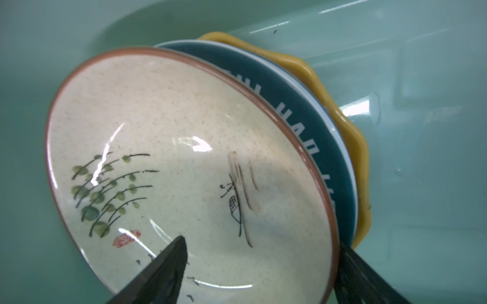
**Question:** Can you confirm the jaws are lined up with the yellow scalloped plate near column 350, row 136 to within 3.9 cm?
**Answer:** no

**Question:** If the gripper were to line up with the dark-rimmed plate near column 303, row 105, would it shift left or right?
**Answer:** right

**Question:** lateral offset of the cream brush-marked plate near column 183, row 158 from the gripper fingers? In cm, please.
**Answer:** left: 3.9 cm

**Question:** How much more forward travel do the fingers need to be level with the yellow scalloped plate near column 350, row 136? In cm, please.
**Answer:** about 1.9 cm

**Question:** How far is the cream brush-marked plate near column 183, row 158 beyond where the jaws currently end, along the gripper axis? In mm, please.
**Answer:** about 19 mm

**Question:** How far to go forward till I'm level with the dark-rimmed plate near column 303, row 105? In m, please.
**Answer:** about 0.015 m

